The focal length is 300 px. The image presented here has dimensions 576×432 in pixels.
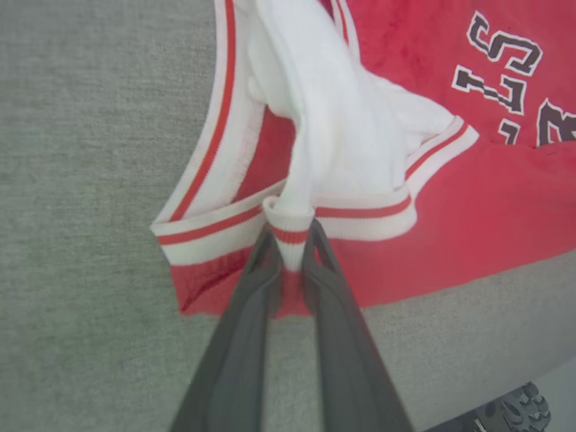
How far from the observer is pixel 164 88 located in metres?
0.119

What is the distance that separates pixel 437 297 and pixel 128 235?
16.3cm

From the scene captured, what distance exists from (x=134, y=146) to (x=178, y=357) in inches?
3.43

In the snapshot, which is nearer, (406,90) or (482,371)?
(406,90)

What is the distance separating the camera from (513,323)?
196mm

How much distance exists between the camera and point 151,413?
0.403 ft

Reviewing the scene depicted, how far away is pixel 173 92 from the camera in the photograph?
0.394 ft

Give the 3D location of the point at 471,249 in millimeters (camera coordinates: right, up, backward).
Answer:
(110, -20, -170)

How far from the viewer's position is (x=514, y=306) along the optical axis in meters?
0.194

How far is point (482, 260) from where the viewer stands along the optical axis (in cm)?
17.5

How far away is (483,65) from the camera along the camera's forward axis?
16.6 cm

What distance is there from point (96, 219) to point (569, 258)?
1.011 feet

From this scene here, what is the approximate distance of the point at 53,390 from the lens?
11.0 cm

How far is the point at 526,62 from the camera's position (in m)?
0.178

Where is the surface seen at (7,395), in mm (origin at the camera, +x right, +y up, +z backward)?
(-101, -64, -106)

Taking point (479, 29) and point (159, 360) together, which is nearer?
point (159, 360)

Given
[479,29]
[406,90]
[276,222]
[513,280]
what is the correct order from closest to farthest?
1. [276,222]
2. [406,90]
3. [479,29]
4. [513,280]

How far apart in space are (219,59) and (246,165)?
0.047 meters

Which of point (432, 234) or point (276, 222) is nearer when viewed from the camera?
point (276, 222)

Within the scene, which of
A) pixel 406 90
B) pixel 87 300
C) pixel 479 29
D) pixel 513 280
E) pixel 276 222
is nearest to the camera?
pixel 276 222

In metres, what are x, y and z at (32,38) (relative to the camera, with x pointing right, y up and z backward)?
(-0.095, 0.066, -0.107)

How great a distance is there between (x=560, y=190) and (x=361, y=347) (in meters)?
0.205

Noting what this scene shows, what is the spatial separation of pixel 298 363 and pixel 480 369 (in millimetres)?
135
